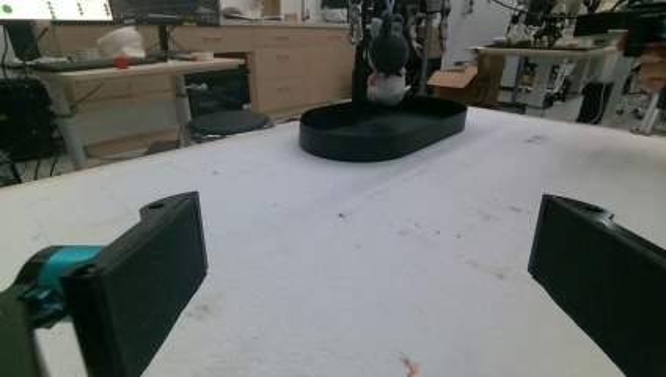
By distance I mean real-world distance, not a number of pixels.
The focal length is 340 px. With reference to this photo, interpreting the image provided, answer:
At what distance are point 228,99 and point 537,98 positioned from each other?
217.1 cm

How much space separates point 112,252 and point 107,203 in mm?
278

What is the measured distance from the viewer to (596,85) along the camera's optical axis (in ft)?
8.486

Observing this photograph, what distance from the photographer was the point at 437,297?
0.191 meters

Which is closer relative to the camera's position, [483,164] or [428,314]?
[428,314]

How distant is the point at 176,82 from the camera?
186.4 cm

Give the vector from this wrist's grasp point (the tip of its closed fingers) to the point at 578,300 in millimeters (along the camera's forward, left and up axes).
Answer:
(-34, -48, -19)

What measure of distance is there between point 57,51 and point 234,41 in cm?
105.6

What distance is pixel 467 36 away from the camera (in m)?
3.272

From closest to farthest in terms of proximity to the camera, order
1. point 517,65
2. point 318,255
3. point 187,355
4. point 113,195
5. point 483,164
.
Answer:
point 187,355, point 318,255, point 113,195, point 483,164, point 517,65

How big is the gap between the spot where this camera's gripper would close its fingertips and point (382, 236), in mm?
140

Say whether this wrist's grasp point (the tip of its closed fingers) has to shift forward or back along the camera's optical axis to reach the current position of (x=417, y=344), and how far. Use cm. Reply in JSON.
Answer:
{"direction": "forward", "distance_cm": 4.8}

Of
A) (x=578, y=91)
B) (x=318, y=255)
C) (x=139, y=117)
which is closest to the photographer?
(x=318, y=255)

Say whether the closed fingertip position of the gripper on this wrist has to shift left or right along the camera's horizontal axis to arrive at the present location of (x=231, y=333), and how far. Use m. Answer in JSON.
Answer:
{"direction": "left", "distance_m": 0.059}

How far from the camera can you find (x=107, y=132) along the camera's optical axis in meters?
1.674

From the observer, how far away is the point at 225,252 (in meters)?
0.228

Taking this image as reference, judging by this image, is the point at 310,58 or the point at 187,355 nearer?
the point at 187,355

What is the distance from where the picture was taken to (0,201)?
290 millimetres

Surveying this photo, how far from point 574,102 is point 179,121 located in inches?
105.49

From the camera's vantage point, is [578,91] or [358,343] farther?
[578,91]

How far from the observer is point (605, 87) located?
2.583m

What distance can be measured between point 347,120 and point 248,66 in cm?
235.7

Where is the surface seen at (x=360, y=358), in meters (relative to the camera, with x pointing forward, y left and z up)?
(0.155, -0.012, -0.078)

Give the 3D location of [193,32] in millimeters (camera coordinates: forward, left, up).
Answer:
(2256, 927, 1041)

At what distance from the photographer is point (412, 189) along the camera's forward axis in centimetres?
32.1

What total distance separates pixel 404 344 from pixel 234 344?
0.265 feet

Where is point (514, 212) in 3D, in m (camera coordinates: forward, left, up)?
(0.281, -0.150, -0.020)
